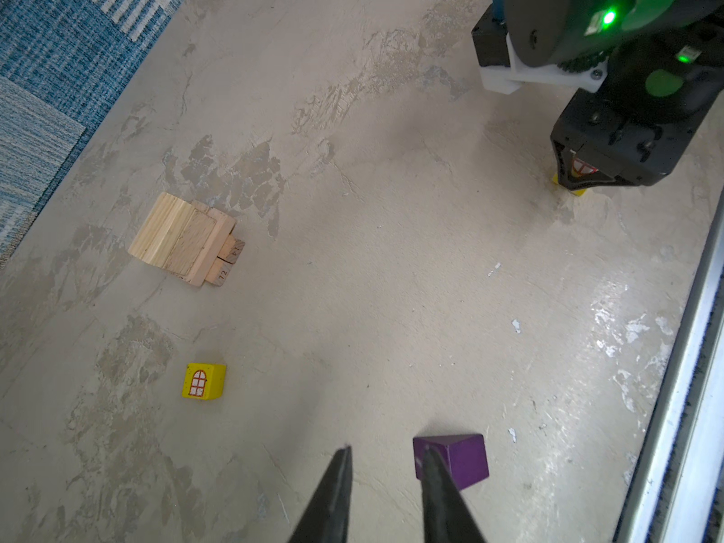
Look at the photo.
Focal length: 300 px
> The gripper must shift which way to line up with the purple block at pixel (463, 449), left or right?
right
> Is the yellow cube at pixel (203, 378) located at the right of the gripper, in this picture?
nope
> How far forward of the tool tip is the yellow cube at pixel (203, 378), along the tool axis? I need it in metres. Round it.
approximately 0.15 m
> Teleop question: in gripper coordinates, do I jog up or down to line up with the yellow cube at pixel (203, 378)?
down
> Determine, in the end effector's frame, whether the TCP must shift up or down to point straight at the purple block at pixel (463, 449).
down
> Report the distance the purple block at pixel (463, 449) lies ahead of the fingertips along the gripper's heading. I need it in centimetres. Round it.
approximately 8 cm
